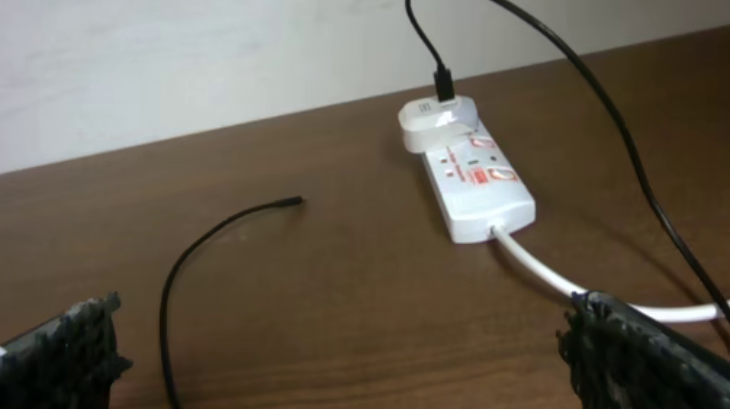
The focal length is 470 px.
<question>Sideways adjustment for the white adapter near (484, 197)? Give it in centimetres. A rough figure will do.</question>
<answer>10 cm to the right</answer>
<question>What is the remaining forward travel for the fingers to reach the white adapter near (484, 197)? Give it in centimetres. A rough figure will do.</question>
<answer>~23 cm</answer>
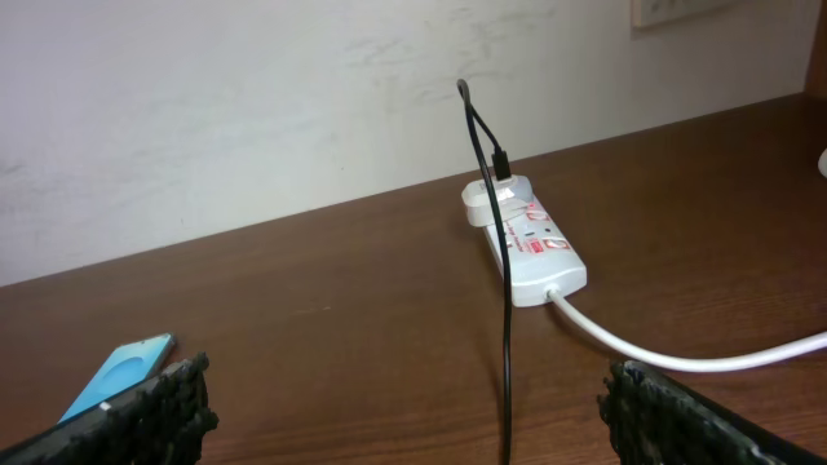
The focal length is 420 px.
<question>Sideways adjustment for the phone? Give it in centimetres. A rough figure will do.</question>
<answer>27 cm to the left</answer>
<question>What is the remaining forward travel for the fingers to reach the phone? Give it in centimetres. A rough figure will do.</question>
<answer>~24 cm</answer>
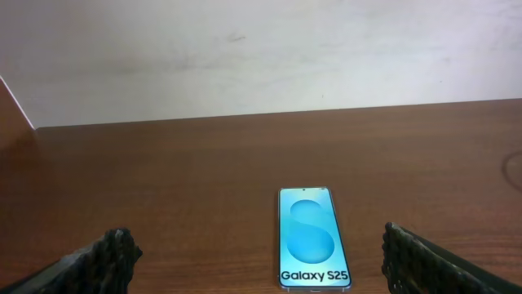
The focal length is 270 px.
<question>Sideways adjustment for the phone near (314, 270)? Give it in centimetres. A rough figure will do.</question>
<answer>5 cm to the right</answer>
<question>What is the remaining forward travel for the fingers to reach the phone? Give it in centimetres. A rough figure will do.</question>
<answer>~11 cm</answer>
